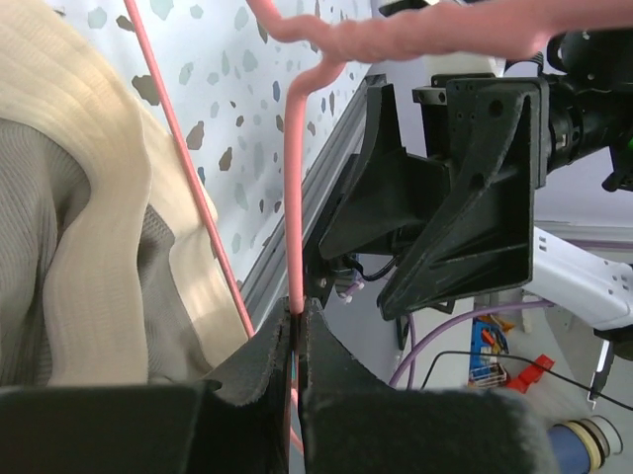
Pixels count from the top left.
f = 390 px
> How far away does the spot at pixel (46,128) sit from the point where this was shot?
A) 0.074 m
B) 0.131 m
B)
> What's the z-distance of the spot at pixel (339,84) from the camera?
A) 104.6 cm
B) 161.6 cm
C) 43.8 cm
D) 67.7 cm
C)
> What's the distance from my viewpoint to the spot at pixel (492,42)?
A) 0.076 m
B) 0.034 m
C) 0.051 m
A)
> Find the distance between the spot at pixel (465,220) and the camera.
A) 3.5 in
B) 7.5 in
B)
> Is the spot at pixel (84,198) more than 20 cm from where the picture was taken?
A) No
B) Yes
A)
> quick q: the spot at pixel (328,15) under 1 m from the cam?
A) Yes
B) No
A)
